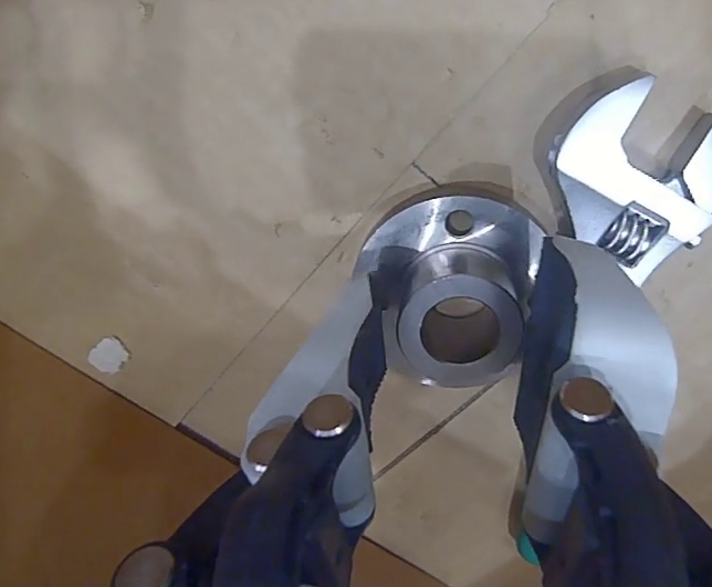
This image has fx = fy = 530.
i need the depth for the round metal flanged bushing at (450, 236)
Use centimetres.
11.6 cm
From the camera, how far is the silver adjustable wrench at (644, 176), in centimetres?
11.2 cm
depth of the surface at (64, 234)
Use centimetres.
15.1 cm
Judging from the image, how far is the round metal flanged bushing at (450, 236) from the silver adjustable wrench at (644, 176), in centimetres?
4.7 cm
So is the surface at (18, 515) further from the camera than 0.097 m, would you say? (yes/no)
yes
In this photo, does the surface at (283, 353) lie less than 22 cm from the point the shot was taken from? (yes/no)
yes
